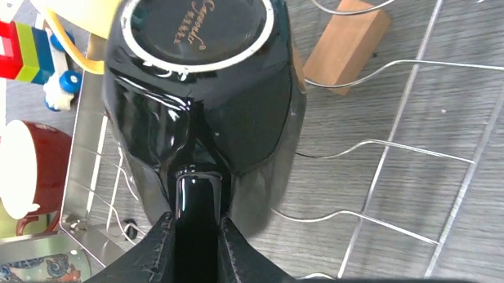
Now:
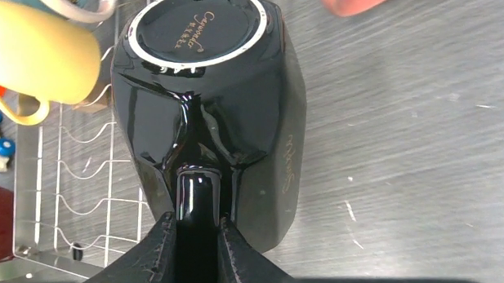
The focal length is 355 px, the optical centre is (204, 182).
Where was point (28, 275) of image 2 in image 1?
[74, 252]
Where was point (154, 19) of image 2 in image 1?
moved
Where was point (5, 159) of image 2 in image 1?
[69, 96]
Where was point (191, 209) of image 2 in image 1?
moved
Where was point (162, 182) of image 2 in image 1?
moved
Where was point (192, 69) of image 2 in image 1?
moved
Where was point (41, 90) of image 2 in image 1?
hidden
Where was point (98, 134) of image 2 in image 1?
hidden
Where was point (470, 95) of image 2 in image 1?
out of view
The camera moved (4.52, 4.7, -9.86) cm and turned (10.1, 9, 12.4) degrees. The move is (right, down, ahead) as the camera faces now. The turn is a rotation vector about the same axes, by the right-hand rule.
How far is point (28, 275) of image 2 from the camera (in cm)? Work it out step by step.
Same point in image 1: (74, 252)
Lens distortion: small
Corrected for the turn = (74, 252) rotated by (-10.1, -9, -12.4) degrees = (24, 365)
Shift in y = 365 - 275 = 90 px
Pixels from centre = 365 - 182 = 183 px
Depth = (focal length · move down - pixels from centre · move ahead) / shift = (355 · 4.7 - 183 · (-9.86)) / 90 = (1668.5 - (-1804.38)) / 90 = 3472.88 / 90 = 38.6 cm
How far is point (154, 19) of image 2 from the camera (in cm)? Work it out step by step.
Same point in image 1: it moved, so can't triangulate
Estimated depth ≈ 12.4 cm
